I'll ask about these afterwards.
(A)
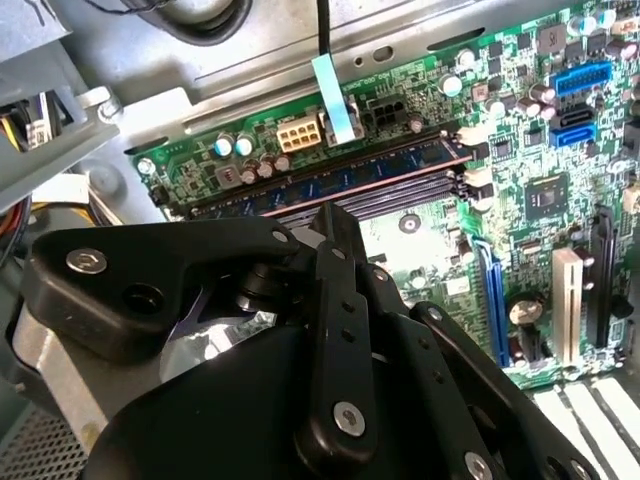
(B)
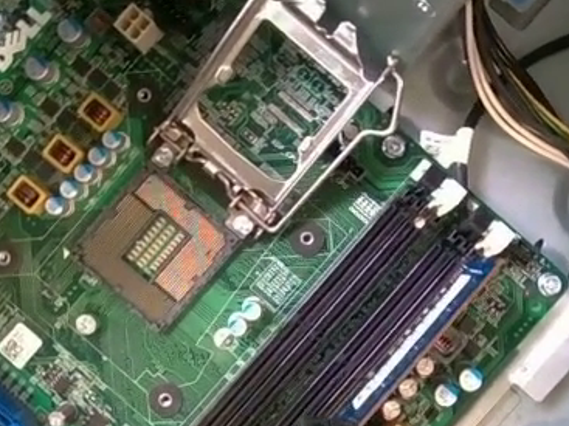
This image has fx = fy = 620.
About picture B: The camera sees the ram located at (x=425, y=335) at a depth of 183 millimetres.
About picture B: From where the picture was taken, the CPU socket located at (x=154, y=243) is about 212 millimetres away.
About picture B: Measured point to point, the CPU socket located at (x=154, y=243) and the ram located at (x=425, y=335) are 96 millimetres apart.
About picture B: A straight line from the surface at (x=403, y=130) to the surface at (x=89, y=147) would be 109 millimetres long.
